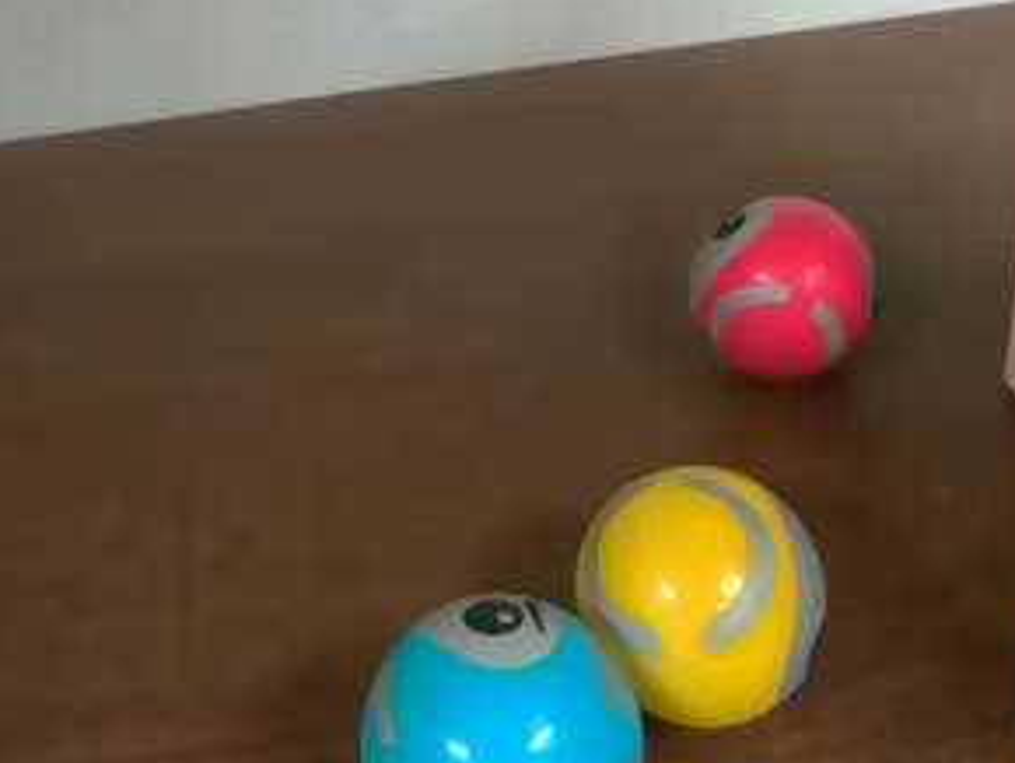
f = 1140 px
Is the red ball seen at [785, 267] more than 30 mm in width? yes
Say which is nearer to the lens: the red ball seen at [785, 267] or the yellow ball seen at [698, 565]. The yellow ball, by the look of it.
